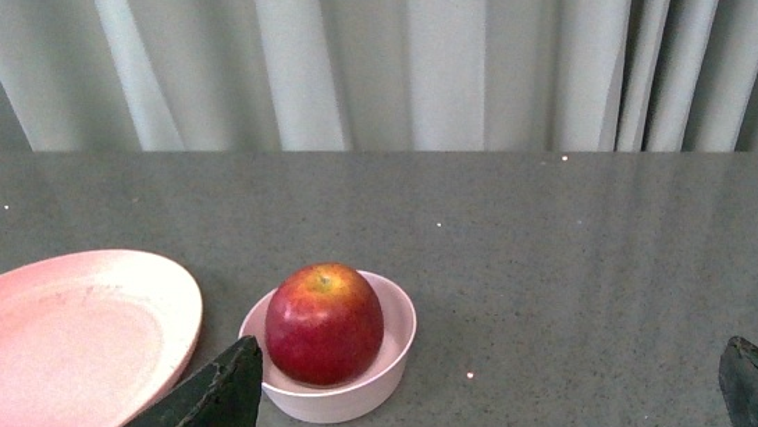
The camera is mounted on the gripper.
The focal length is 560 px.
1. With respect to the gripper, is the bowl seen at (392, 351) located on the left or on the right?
left
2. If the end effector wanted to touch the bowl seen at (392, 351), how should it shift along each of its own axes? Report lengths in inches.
left 1.8 in; down 8.2 in; forward 8.9 in
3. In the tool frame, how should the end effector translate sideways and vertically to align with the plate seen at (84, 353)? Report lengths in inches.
left 11.0 in; down 8.6 in
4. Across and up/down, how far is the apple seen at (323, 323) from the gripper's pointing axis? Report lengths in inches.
left 3.3 in; down 6.0 in
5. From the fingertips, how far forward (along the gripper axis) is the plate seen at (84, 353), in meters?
0.232 m
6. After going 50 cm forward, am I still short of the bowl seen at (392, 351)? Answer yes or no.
no
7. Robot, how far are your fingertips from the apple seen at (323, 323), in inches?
10.2 in
